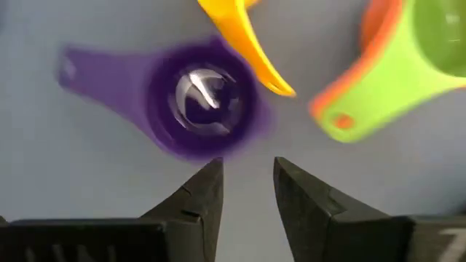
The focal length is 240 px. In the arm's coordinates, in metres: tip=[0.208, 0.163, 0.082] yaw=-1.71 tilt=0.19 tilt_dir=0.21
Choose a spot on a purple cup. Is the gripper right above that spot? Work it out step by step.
Purple cup: pixel (200, 102)
Where the gripper would land: (251, 133)
Offset right in the picture ≈ -0.043 m
Offset up in the picture ≈ 0.026 m
Picture right, in the arm's axes = (cos(yaw), sin(yaw)) = (cos(-1.71), sin(-1.71)) = (-0.139, -0.990)
Picture up, in the arm's axes = (-sin(yaw), cos(yaw)) = (0.990, -0.139)
Move = offset right * picture right + offset up * picture up = -0.043 * (-0.139, -0.990) + 0.026 * (0.990, -0.139) = (0.032, 0.039) m
Goal = tip + move = (0.208, 0.163) + (0.032, 0.039) = (0.240, 0.202) m
Distance to move = sqrt(0.032^2 + 0.039^2) = 0.050 m
Lined up (within 0.02 m)? 0.050 >= 0.02, so no
